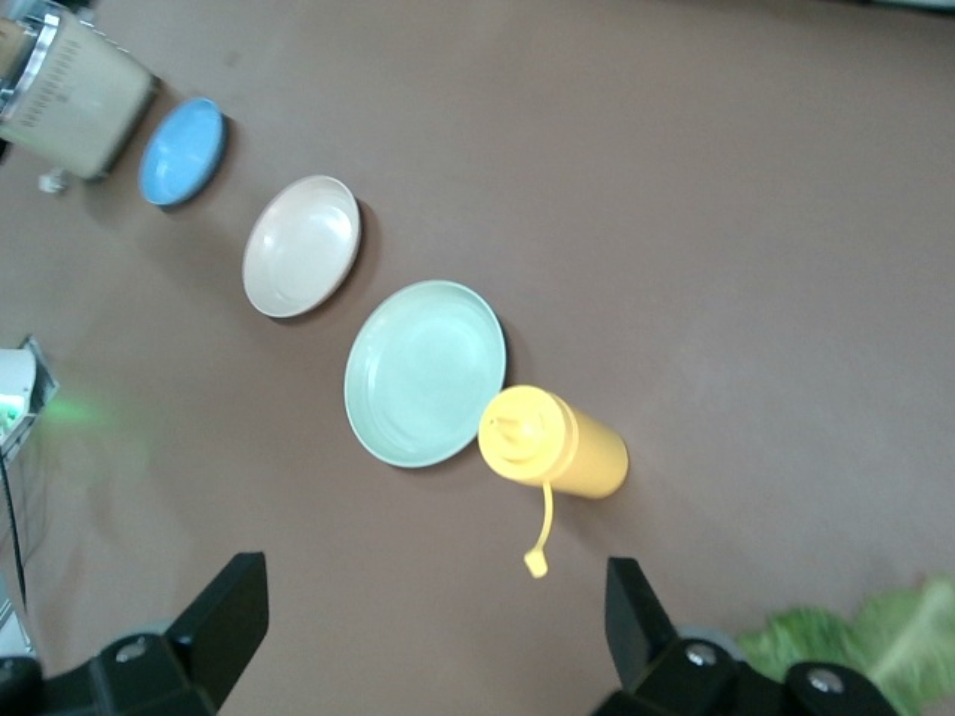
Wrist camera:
Input: What forward distance along the approach axis separates the fingertips from the lettuce, in cm? No need to be exact. Write numbers in words.
Output: Nineteen centimetres
Input: What's the planar correction from the current tool axis to the lettuce, in cm? No need to be exact. Write numbers in words.
Output: Twenty-eight centimetres right / fourteen centimetres down
